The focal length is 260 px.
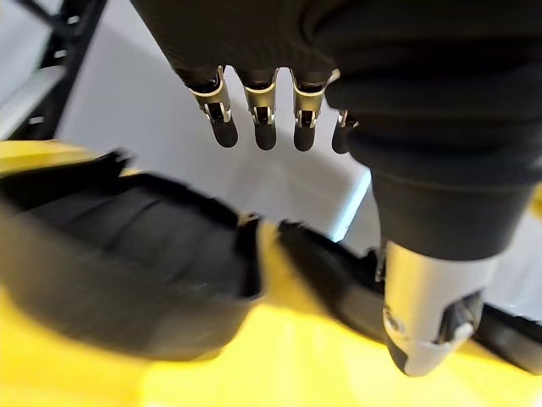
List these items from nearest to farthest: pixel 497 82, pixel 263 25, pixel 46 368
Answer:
pixel 497 82 < pixel 263 25 < pixel 46 368

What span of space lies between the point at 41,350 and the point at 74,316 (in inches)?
0.64

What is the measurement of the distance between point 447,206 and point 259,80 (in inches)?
5.49

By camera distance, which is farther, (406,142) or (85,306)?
(85,306)

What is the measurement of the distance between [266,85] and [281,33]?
106 millimetres

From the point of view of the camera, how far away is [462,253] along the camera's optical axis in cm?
6.0

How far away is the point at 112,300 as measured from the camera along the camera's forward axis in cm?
11.9

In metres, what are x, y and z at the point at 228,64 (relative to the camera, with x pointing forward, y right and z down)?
(0.086, -0.016, -0.050)

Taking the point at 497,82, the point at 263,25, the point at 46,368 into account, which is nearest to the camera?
the point at 497,82

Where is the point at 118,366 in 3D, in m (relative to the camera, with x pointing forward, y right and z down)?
(0.118, -0.071, 0.066)

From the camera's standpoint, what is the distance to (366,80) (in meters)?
0.056

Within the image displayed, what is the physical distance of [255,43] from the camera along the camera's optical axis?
0.073 m

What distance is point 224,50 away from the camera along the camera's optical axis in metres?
0.080

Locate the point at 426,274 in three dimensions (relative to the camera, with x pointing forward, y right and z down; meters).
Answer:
(0.066, 0.037, 0.014)

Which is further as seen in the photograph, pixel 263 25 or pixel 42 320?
pixel 42 320

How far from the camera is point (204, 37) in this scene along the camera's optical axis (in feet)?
0.251

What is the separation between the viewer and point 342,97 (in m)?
0.062

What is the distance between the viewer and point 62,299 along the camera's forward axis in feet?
0.392

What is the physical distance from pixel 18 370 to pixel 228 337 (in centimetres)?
8.4

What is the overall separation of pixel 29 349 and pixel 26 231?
0.050 metres

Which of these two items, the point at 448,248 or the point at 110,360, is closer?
the point at 448,248

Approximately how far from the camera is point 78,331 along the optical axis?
12.1 cm
